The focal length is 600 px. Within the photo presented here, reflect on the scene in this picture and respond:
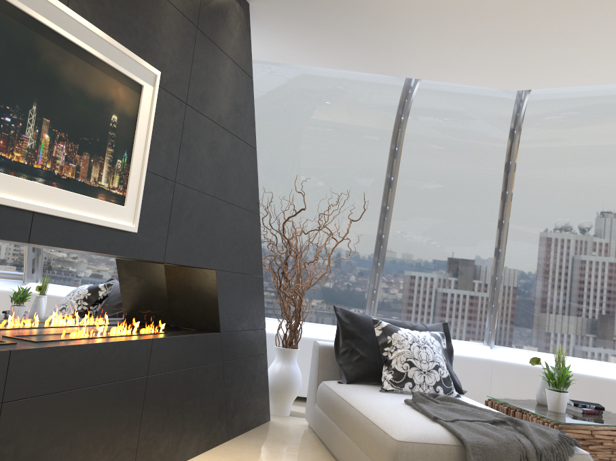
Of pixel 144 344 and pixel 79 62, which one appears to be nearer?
pixel 79 62

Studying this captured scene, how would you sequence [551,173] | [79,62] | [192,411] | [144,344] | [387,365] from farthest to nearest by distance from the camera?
[551,173] > [387,365] > [192,411] > [144,344] > [79,62]

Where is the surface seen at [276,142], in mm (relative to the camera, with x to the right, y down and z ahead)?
(-321, -886, 6064)

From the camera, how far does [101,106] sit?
8.54 feet

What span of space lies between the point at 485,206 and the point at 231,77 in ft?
11.2

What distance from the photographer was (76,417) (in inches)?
104

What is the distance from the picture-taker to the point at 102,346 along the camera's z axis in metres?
2.76

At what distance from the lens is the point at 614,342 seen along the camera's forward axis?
5811 mm

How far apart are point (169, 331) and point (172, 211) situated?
81 cm

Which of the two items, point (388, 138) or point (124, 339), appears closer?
point (124, 339)

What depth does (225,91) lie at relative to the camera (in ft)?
12.1

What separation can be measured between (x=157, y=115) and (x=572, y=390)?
179 inches

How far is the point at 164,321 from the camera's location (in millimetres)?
3573

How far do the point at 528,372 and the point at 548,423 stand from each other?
1.63m

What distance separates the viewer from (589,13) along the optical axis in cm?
352

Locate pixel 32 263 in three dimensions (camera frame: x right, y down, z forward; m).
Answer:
(-1.28, 0.15, 2.82)

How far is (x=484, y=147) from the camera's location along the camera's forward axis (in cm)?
604

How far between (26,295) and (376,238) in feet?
13.1

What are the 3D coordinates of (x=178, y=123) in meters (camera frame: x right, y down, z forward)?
(-0.69, -0.57, 3.22)

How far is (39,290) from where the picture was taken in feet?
9.41

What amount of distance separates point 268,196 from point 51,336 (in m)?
3.61

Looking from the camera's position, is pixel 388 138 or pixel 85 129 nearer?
pixel 85 129

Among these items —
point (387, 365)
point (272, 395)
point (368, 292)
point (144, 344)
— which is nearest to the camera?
point (144, 344)
